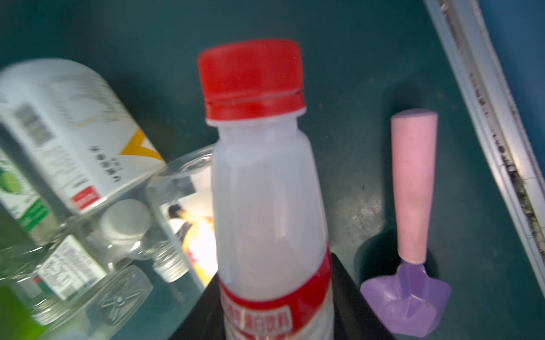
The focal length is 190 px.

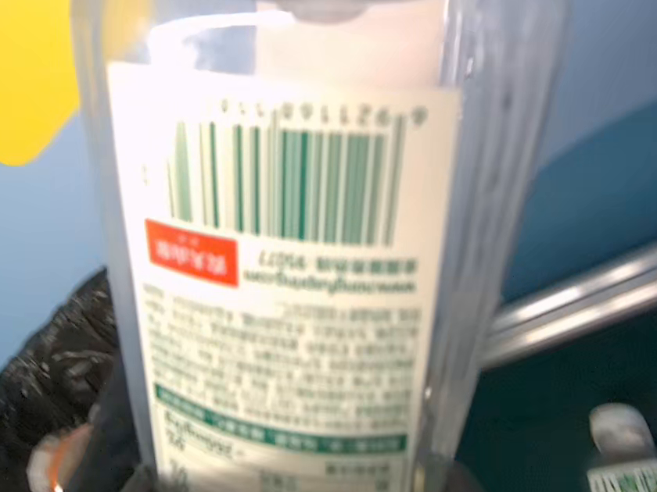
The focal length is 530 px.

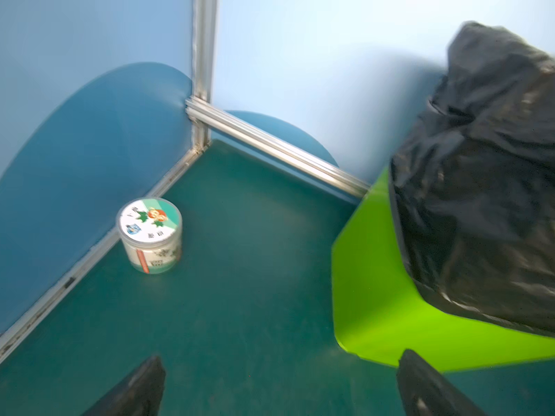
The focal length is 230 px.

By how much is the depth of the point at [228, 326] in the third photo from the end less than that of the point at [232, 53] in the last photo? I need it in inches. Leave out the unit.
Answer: 17.1
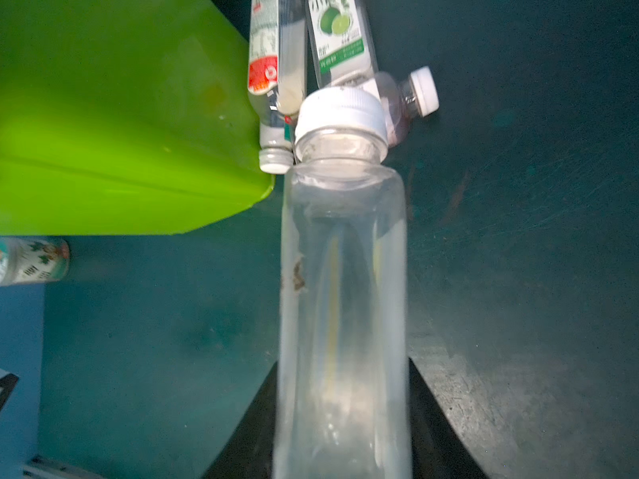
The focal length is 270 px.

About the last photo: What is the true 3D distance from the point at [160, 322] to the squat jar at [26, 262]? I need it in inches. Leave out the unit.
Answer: 12.1
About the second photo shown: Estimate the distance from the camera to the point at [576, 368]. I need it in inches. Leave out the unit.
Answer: 21.6
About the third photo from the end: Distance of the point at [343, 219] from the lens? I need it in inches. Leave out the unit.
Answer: 2.3
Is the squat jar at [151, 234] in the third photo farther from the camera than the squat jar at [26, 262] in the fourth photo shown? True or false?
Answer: false
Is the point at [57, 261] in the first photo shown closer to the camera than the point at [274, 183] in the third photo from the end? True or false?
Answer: false
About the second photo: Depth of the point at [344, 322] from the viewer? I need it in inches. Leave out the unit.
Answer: 2.5
